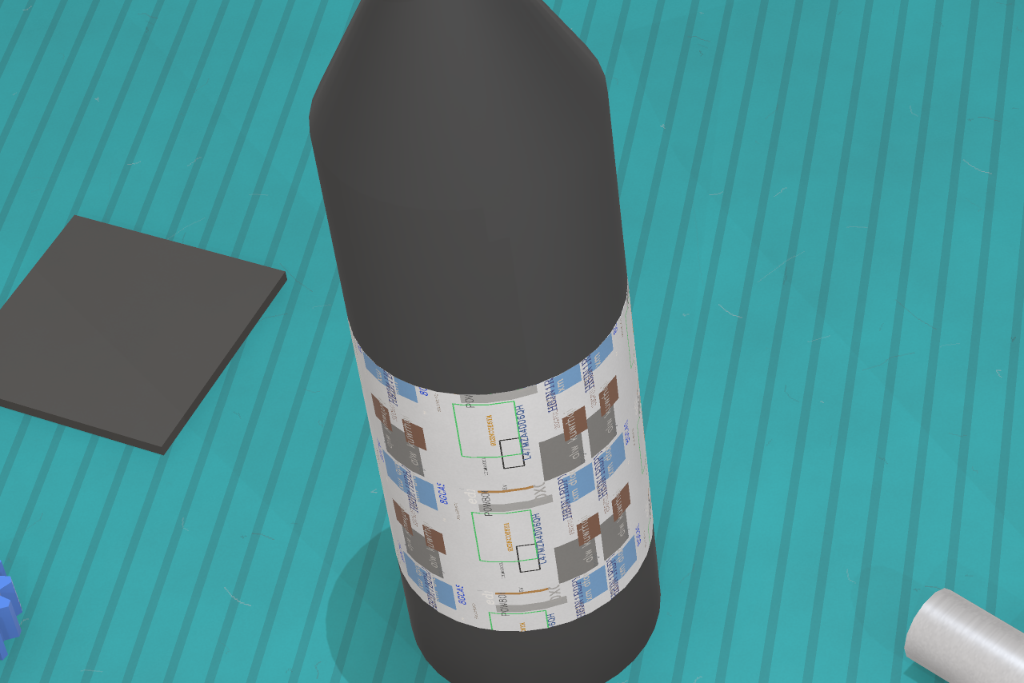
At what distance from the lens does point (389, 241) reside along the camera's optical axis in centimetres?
83.4

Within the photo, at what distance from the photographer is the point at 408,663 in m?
1.001

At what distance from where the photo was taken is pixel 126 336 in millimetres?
1119

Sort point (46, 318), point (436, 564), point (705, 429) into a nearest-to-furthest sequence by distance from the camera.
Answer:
1. point (436, 564)
2. point (705, 429)
3. point (46, 318)

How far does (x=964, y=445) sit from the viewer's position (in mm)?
1044

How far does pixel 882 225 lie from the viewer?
44.32 inches

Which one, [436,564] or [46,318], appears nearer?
[436,564]

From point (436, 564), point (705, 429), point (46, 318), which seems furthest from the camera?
point (46, 318)

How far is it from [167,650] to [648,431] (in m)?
0.193

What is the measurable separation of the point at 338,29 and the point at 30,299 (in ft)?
0.634

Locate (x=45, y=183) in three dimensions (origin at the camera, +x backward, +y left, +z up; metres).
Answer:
(-1.193, 0.192, 0.065)

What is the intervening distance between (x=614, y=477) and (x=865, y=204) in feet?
0.836

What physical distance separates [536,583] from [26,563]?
8.49 inches

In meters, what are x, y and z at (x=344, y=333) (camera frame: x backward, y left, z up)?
(-1.115, 0.064, 0.003)

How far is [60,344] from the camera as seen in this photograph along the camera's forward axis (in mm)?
1120

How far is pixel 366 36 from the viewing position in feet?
2.672

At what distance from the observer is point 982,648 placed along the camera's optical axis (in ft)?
3.112

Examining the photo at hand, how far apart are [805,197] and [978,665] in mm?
255

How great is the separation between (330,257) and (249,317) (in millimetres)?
46

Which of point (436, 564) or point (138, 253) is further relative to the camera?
point (138, 253)

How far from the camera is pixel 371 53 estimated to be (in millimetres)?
813

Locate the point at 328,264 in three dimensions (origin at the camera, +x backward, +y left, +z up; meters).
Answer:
(-1.142, 0.072, 0.030)
